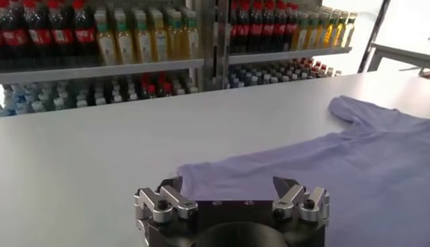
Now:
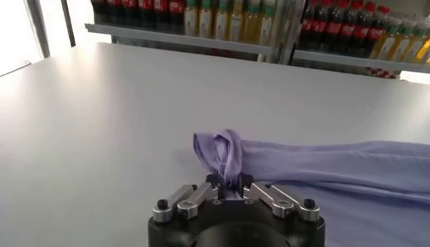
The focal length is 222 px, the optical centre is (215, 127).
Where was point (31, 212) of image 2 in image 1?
out of view
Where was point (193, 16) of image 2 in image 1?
[110, 42]
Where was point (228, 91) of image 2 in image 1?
[203, 150]
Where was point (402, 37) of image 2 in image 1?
[312, 27]
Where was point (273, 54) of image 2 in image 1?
[206, 65]
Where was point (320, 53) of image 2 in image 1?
[250, 55]
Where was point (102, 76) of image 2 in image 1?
[22, 185]
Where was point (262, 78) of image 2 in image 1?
[227, 114]
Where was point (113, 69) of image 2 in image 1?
[36, 164]
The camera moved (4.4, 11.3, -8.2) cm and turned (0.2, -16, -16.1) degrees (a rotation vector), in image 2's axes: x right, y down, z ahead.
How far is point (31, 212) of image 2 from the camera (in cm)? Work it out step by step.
Match in image 1: out of view, so can't triangulate
Estimated depth ≈ 18.6 cm
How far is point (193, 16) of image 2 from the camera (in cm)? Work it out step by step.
Match in image 1: (110, 42)
Lens distortion: small
With the camera's turn undone = (110, 42) rotated by (-0.2, 16, 16.1) degrees = (203, 33)
Parallax in y = 33 - 16 = 17 px
Pixels from centre = 33 - 127 = -94 px
Depth = (focal length * move down - pixels from centre * move ahead) / parallax = (222 * 11.3 - (-94) * (-8.2)) / 17 = (2508.6 - 770.8) / 17 = 1737.8 / 17 = 102.2 cm
